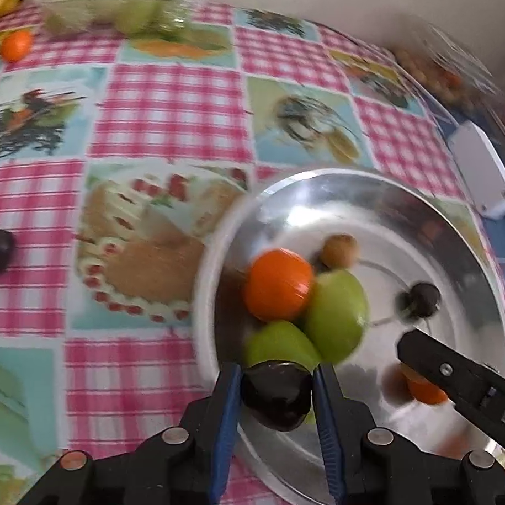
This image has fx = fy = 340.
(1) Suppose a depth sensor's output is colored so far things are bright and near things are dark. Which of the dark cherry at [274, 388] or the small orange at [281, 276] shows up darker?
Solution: the dark cherry
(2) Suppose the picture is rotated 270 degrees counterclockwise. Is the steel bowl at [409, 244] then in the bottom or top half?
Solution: bottom
